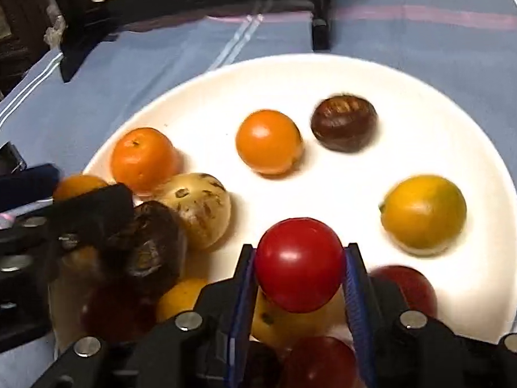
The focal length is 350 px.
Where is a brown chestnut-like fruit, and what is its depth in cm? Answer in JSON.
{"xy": [344, 124], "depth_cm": 20.4}
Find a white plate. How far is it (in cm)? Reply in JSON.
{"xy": [467, 143], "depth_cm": 17.8}
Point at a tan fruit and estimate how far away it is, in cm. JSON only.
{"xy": [200, 209], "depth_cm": 16.4}
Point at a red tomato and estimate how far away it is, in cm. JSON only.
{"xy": [298, 263], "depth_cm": 10.3}
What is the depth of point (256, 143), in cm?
19.3
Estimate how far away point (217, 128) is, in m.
0.243
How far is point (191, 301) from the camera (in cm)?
12.9
